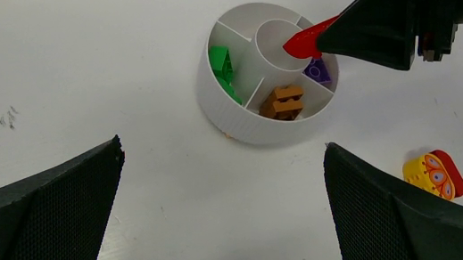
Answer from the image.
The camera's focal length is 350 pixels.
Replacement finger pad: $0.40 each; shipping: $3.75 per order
Operator: Estimate the straight-line distance from the gripper tips to the orange-brown lego seen at (283,101). (in metres)
Robot: 0.222
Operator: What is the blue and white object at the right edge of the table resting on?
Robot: The object at the right edge is yellow and red, not blue and white, and it rests on the white tabletop.
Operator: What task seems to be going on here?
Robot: Sorting coloured blocks into a divided container
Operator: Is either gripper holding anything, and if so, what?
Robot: The black gripper at the top right is holding a red piece, while the open jaws at the bottom of the view hold nothing.
Operator: Need depth of the white bowl seen at (244,123) from the camera. (in metres)
Robot: 0.354
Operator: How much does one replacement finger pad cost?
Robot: One replacement finger pad costs $0.40.
